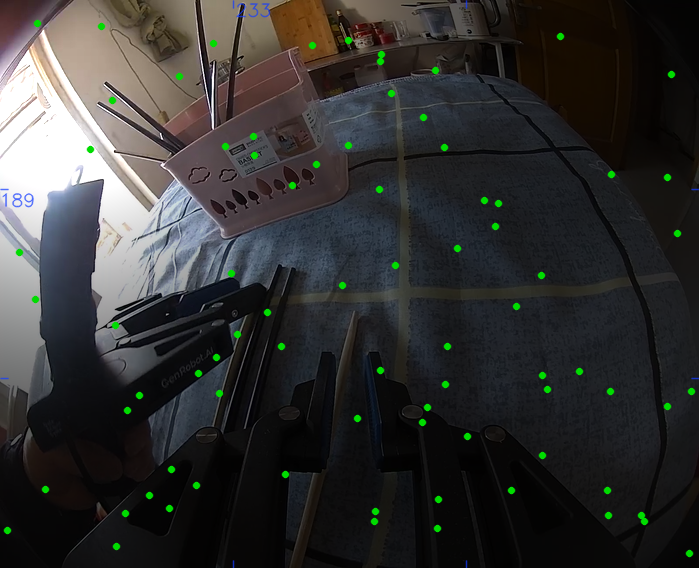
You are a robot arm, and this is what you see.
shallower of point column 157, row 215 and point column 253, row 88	Point column 253, row 88.
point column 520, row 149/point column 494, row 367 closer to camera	Point column 494, row 367.
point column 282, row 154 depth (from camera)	194 millimeters.
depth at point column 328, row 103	407 millimeters.
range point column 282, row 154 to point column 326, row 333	147 millimeters.
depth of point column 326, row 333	161 millimeters.
